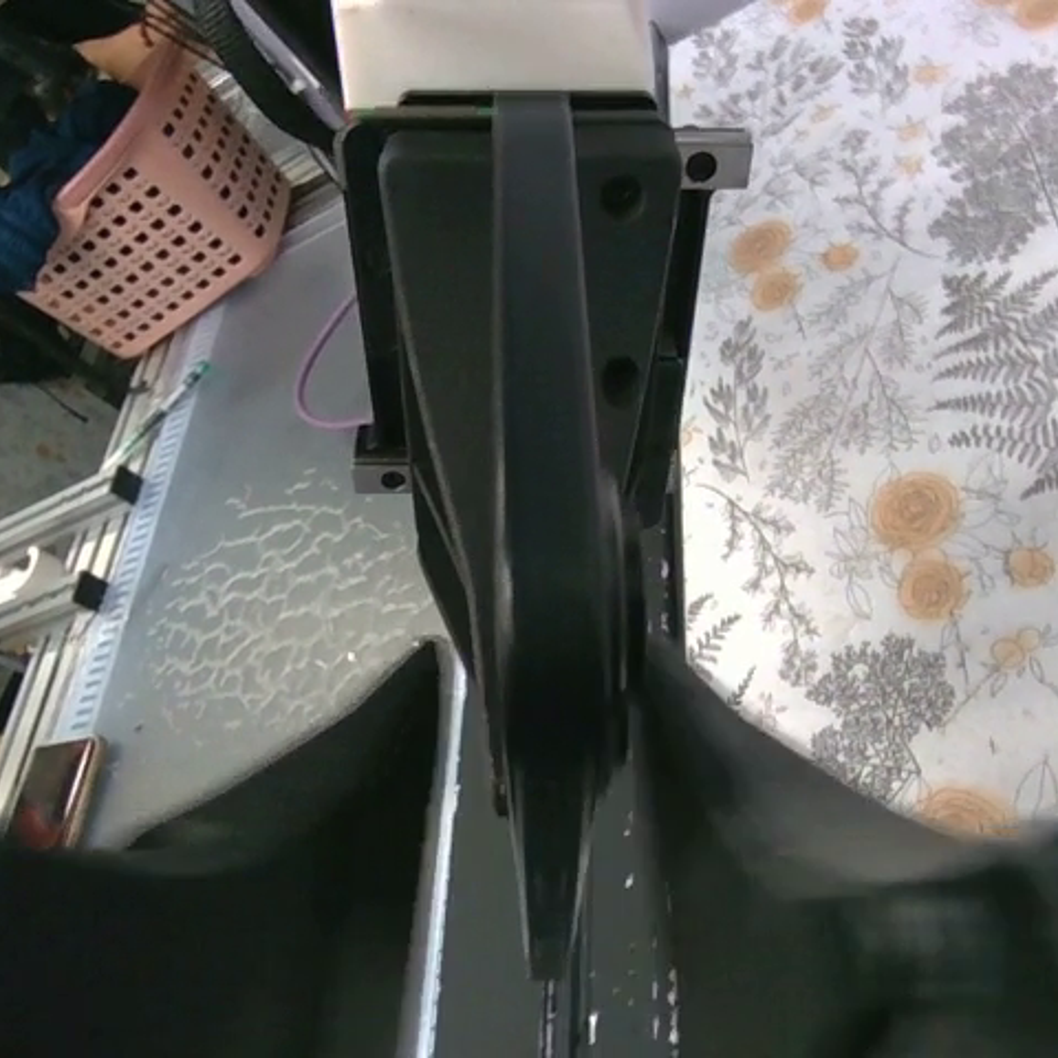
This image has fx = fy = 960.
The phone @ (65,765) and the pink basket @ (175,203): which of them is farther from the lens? It would be the pink basket.
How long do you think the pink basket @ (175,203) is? Estimated 26.1 centimetres.
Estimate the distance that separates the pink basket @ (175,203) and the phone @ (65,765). Around 49.0 centimetres.
